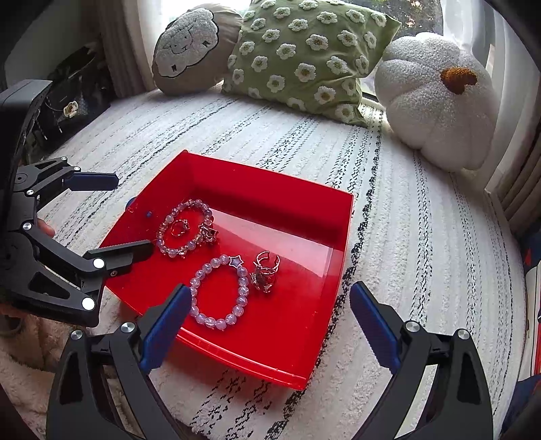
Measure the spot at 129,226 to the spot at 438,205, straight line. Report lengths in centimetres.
43.8
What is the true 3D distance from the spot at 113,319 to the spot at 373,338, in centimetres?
23.6
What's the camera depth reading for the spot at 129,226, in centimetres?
17.6
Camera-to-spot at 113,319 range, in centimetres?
15.9
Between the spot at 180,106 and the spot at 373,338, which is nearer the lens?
spot at 373,338
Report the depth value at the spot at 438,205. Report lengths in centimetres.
26.5
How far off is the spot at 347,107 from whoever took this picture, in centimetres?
38.1
